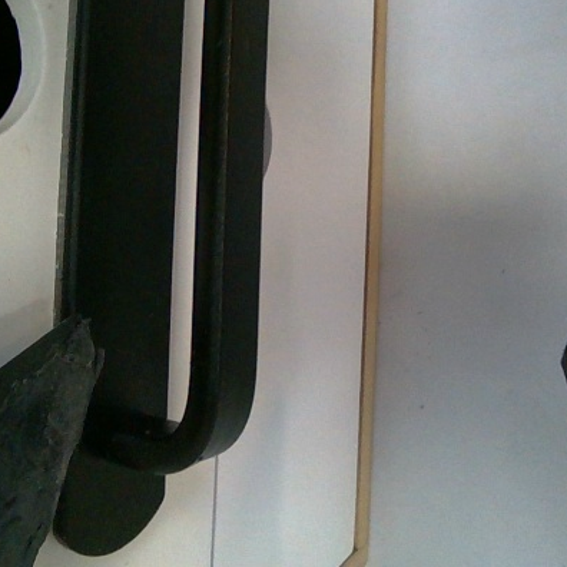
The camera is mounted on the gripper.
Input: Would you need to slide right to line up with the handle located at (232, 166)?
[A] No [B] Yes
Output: A
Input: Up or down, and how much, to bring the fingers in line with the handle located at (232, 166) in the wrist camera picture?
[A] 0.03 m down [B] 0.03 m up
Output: B
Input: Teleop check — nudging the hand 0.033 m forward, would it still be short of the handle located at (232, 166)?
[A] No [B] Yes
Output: A
